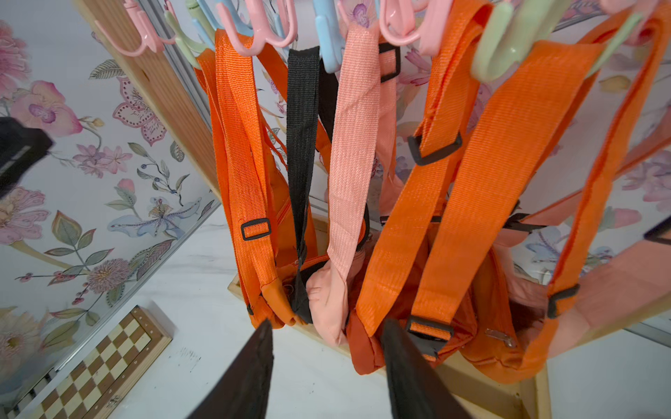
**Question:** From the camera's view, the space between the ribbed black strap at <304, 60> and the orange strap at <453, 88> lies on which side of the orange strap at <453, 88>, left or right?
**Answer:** left

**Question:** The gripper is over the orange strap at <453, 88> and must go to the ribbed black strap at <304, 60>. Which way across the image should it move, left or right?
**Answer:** left

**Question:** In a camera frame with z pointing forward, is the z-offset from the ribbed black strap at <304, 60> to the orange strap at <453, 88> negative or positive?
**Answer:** negative

